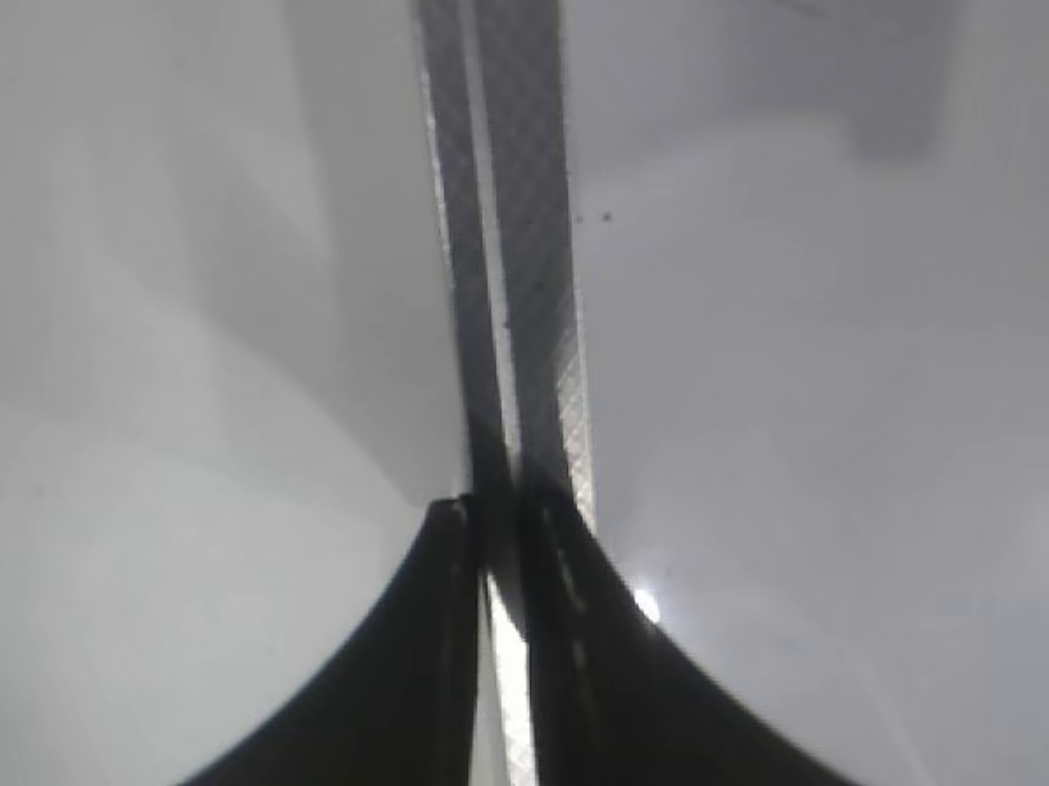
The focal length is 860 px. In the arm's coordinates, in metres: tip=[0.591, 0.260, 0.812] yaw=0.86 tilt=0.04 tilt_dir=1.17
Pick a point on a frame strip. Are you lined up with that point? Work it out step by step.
Frame strip: pixel (532, 207)
Where the gripper would land: (503, 548)
Offset right in the image ≈ 0.002 m
Offset up in the image ≈ 0.052 m
Image right, in the arm's axes = (cos(yaw), sin(yaw)) = (cos(0.86), sin(0.86)) = (0.652, 0.758)
Image up, in the arm's axes = (-sin(yaw), cos(yaw)) = (-0.758, 0.652)
Move = offset right · image right + offset up · image up = 0.002 · (0.652, 0.758) + 0.052 · (-0.758, 0.652) = (-0.038, 0.035) m
Target = tip + move = (0.591, 0.260) + (-0.038, 0.035) = (0.553, 0.295) m
Distance to move = √((-0.038)² + 0.035²) = 0.052 m
Lined up (within 0.02 m)? 0.052 ≥ 0.02, so no
